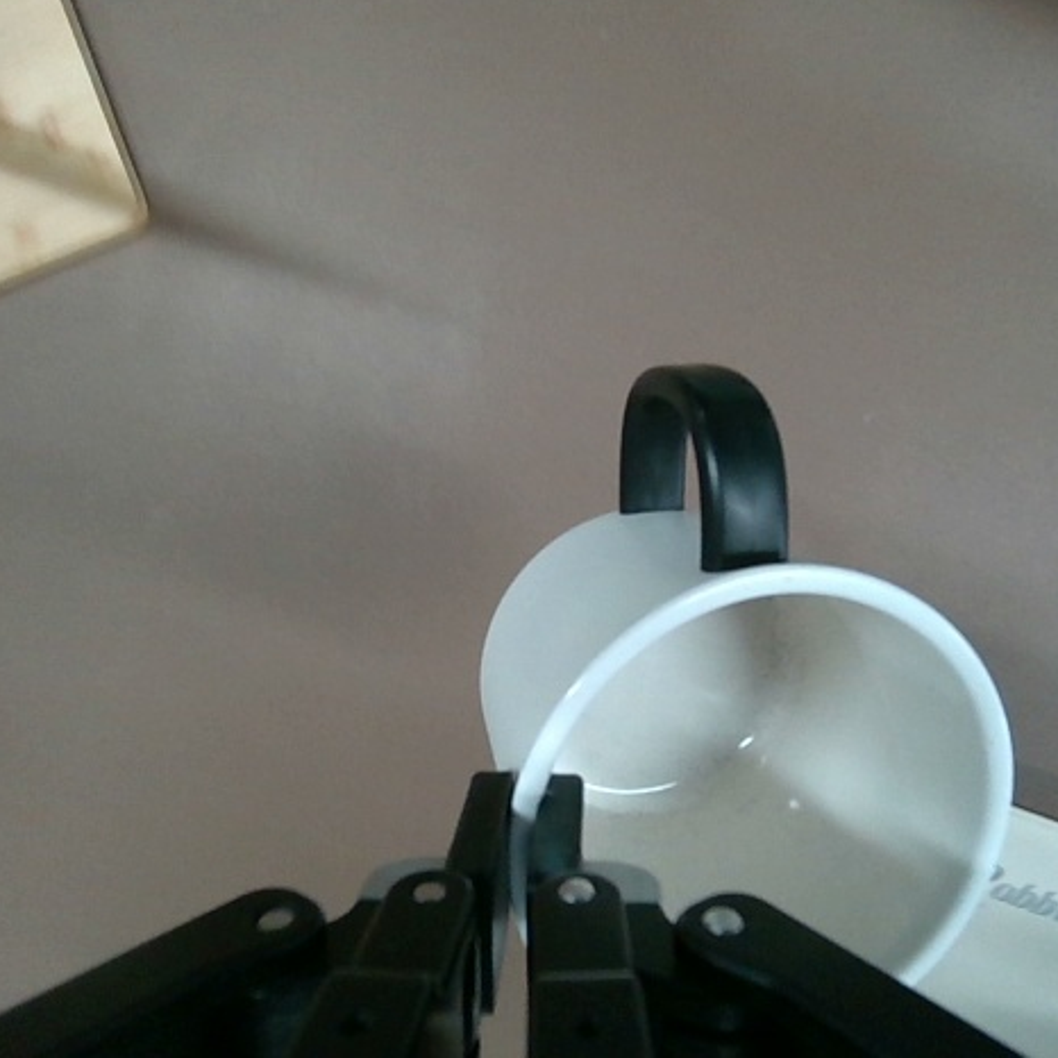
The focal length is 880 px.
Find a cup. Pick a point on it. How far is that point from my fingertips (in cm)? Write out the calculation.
Where the fingertips would meet: at (524, 855), depth ~ 16.4 cm
Cup: at (782, 729), depth ~ 22.1 cm
Forward = object depth - fingertip depth = 22.1 - 16.4 = 5.7 cm
Right of the fingertips ~ 6.1 cm
Down from the fingertips ~ -1.0 cm
Total distance = sqrt(forward**2 + right**2 + down**2) = sqrt(5.7**2 + 6.1**2 + (-1.0)**2) = 8.4 cm
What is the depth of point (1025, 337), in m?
0.445
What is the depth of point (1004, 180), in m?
0.440
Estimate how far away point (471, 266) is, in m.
0.459
